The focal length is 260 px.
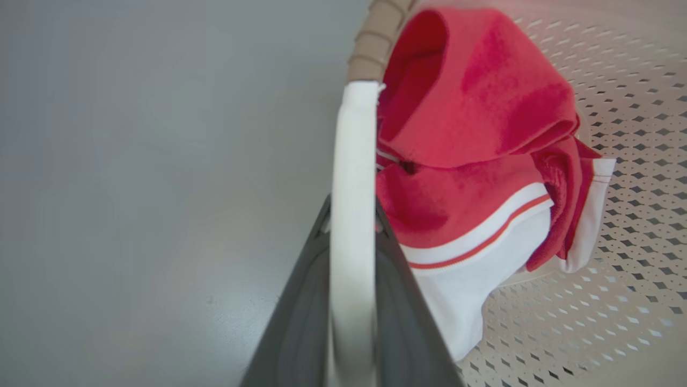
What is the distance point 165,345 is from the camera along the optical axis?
263 millimetres

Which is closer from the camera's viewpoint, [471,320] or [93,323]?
[471,320]

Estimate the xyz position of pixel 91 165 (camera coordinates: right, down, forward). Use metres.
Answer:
(-0.251, -0.020, 0.252)

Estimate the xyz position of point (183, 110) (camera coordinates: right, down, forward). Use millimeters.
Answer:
(-168, -79, 273)

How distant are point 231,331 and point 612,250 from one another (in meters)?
0.356

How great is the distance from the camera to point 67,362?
0.770 feet

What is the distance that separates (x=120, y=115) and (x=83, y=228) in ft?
0.388

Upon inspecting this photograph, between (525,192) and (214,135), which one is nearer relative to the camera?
(525,192)

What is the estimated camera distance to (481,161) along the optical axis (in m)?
0.116

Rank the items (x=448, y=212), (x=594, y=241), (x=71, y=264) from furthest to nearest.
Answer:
(x=71, y=264), (x=594, y=241), (x=448, y=212)

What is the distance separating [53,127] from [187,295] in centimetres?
21.4

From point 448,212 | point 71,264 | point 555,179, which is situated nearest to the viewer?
point 448,212

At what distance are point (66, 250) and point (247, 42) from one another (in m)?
0.282

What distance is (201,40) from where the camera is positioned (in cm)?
27.5

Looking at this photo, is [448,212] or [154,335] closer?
[448,212]

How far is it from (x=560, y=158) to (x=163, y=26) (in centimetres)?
36.8

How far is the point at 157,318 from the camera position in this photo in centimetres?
26.3

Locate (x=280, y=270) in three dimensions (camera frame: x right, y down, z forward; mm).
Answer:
(-68, 93, 286)

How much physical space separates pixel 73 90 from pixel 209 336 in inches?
11.28

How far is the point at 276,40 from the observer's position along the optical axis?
0.964 feet

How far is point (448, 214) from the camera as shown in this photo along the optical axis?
0.355 feet

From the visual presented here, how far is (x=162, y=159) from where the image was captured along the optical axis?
0.880 feet

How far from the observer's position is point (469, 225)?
10.8 centimetres
